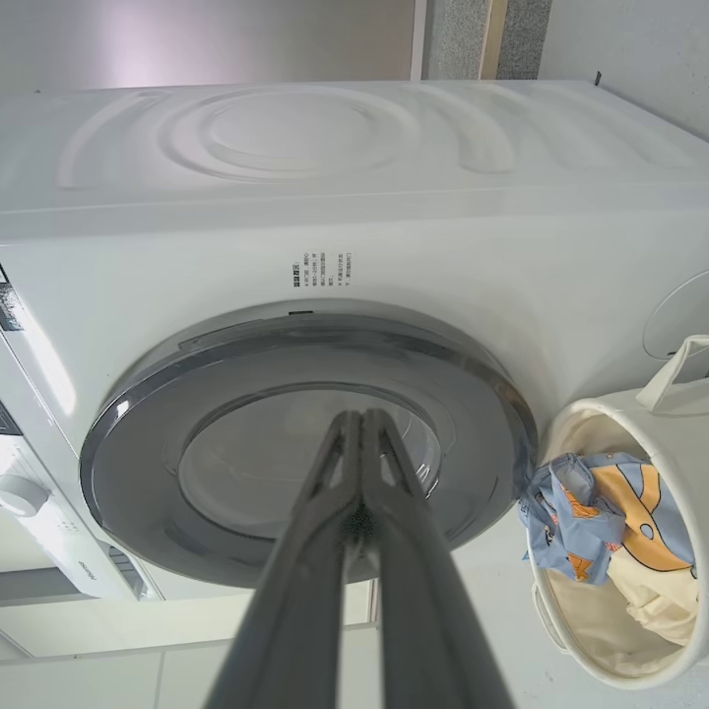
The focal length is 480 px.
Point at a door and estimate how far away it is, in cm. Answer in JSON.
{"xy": [150, 422], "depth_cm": 43.3}
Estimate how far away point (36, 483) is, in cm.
53.1
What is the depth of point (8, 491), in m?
0.511
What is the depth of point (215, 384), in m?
0.412
